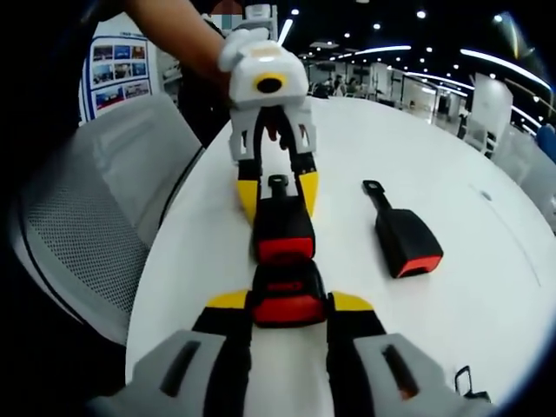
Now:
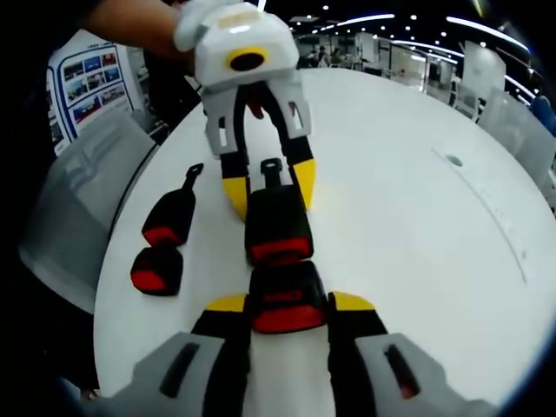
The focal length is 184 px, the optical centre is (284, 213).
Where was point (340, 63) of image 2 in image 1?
[356, 93]
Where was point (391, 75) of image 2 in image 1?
[403, 107]
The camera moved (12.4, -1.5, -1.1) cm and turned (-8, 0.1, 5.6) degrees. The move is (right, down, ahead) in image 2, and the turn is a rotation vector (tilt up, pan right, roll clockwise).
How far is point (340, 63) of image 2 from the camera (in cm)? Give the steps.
In image 1: (356, 93)
Lens distortion: too large to triangulate
Estimated depth ≈ 379.8 cm
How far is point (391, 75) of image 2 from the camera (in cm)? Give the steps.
In image 1: (403, 107)
Lens distortion: too large to triangulate
Estimated depth ≈ 339.9 cm
